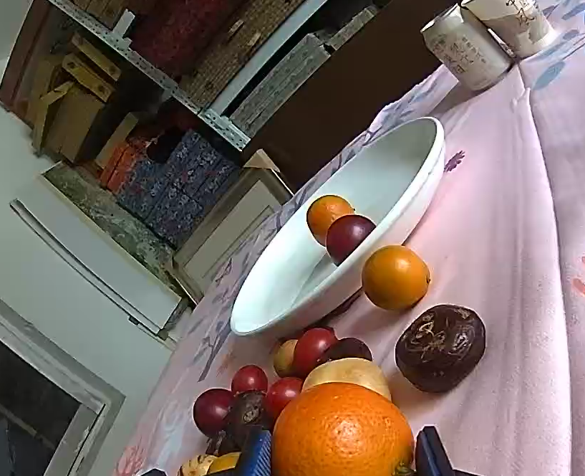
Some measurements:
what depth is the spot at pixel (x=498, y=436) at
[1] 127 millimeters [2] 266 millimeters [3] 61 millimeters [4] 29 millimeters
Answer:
1
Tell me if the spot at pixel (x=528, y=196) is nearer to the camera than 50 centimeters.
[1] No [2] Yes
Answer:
2
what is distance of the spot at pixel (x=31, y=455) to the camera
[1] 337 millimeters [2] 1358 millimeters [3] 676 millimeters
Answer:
2
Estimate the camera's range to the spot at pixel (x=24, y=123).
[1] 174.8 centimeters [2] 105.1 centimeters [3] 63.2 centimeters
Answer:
1
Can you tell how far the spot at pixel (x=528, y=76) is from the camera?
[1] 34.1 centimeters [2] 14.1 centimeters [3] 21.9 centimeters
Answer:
1
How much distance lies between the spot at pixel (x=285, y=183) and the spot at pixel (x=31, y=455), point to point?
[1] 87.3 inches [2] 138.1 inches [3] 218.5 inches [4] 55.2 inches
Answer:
4
